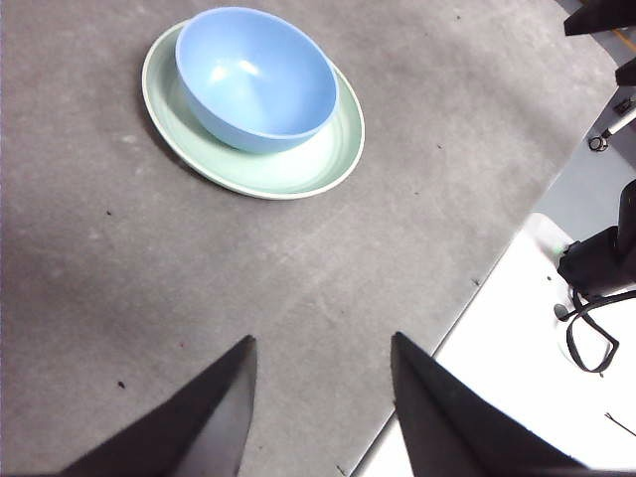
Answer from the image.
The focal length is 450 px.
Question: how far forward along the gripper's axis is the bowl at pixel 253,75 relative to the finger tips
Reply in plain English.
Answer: Along where the gripper points, the separation between its tips and the bowl at pixel 253,75 is 355 mm.

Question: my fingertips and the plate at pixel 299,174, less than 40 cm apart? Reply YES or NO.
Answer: YES

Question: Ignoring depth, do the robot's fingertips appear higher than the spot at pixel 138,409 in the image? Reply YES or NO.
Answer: YES.

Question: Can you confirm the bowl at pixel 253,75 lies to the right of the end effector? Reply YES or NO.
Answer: NO

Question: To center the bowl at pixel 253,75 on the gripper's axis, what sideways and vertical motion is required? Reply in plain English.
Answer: To line the gripper up with the bowl at pixel 253,75 in its own frame, it should move 70 mm left and 67 mm up.

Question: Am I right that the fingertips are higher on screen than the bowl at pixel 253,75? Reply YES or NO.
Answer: NO.

